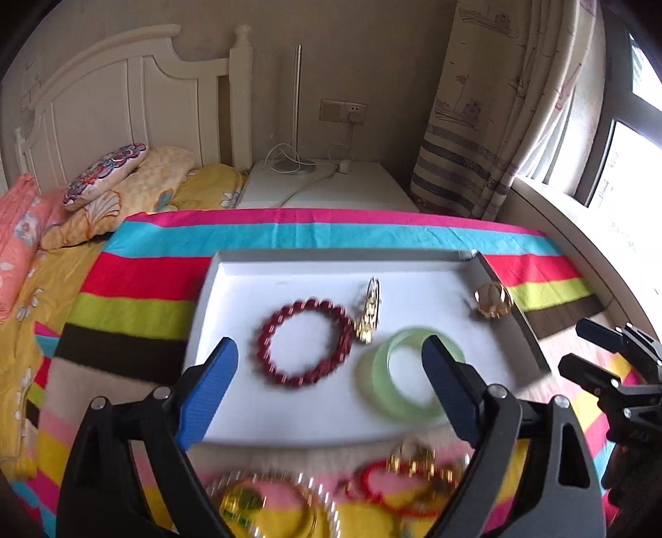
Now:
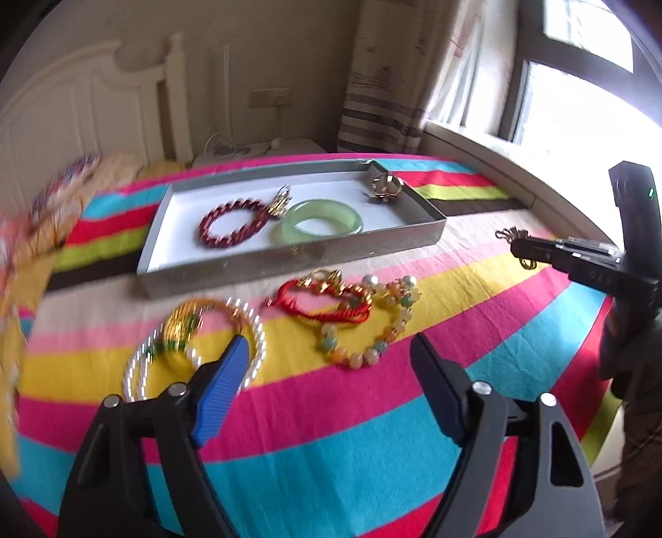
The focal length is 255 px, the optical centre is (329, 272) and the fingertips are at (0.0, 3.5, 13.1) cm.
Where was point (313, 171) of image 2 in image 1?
[405, 258]
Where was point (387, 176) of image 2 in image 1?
[497, 290]
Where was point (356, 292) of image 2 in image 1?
[446, 480]
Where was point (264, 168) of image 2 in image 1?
[345, 243]
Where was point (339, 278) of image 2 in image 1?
[430, 458]
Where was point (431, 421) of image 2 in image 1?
out of view
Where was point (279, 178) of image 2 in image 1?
[364, 263]
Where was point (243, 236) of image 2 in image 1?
[319, 374]
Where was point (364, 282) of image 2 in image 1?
[456, 463]
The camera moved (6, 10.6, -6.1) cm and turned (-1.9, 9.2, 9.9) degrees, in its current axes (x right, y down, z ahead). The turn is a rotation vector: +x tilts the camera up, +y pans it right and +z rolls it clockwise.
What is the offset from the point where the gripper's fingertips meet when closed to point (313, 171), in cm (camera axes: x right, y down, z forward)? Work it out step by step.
In image 1: (405, 258)
Lens distortion: too large to triangulate
Depth ≈ 33.1 cm
Right of the camera ≈ -2.3 cm
Down from the camera ≈ -13.9 cm
Offset = (right, down, depth) - fingertips = (-2.3, -13.9, 33.1) - (0.0, 3.5, 13.1) = (-2.3, -17.4, 20.0) cm
Is that point where the fingertips would close? no
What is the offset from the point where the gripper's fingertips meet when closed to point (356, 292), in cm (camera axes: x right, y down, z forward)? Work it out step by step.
In image 1: (446, 480)
Lens distortion: too large to triangulate
Depth ≈ 19.0 cm
Right of the camera = (x - centre x) × depth / focal length = (356 - 329) × 19.0 / 255 = 2.0 cm
Down from the camera = (y - centre y) × depth / focal length = (292 - 272) × 19.0 / 255 = 1.5 cm
Offset = (right, down, depth) - fingertips = (2.0, 1.5, 19.0) - (0.0, 3.5, 13.1) = (2.0, -2.0, 5.9) cm
Is that point where the fingertips would close? no
